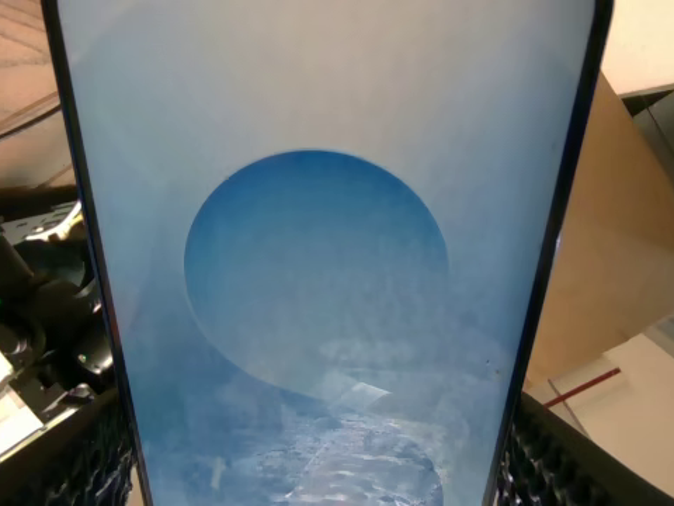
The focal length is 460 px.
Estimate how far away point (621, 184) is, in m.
0.83
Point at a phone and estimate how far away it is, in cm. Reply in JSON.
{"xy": [326, 145], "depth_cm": 7.2}
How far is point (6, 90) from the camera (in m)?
0.32
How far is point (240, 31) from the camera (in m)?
0.07
